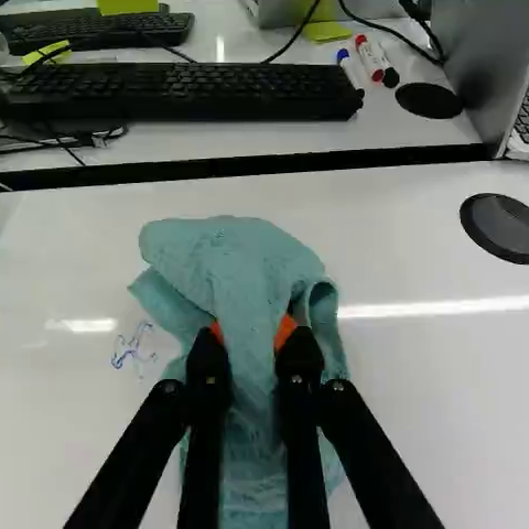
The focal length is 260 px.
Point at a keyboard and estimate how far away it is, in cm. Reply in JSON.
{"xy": [132, 90], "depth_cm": 31.9}
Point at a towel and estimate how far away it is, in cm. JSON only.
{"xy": [233, 270], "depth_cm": 12.7}
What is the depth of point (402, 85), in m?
0.381
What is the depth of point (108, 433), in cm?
17.9
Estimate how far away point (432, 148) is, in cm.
31.8
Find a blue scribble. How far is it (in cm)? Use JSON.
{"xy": [129, 347], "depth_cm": 20.8}
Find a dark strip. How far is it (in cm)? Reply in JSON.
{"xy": [217, 168], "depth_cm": 31.0}
